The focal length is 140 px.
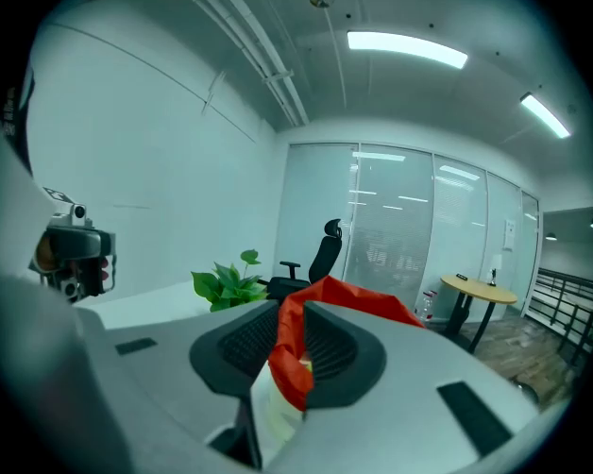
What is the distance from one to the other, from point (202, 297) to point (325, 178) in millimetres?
1987

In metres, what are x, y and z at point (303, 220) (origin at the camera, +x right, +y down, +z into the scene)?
(0.105, -0.244, 2.075)

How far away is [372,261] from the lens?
5.845 ft

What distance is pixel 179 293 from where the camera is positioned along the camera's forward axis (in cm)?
44.3

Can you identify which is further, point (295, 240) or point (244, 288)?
point (295, 240)

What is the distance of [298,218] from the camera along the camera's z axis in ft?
6.88

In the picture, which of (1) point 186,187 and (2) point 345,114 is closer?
(1) point 186,187

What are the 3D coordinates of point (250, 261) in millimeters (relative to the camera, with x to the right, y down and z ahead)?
(-130, 69, 389)

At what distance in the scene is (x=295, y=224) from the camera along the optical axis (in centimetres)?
211.7

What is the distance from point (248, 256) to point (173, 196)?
107.3 cm

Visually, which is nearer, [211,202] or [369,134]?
[211,202]

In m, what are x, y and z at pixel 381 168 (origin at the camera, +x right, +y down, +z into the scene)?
(1.176, -0.929, 1.665)

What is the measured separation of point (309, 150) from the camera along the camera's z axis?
78.31 inches

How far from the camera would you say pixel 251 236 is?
78.86 inches

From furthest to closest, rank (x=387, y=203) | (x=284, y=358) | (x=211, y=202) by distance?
(x=387, y=203) → (x=211, y=202) → (x=284, y=358)

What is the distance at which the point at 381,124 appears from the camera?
1.61 metres

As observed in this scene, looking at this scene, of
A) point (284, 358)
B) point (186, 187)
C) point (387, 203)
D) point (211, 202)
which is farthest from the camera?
point (387, 203)

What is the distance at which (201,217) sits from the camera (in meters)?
1.22

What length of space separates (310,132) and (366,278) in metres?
2.36

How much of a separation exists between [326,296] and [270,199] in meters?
2.15

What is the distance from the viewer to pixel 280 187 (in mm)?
2135

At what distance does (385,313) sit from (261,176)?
2.19m

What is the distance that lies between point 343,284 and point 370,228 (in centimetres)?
181.7
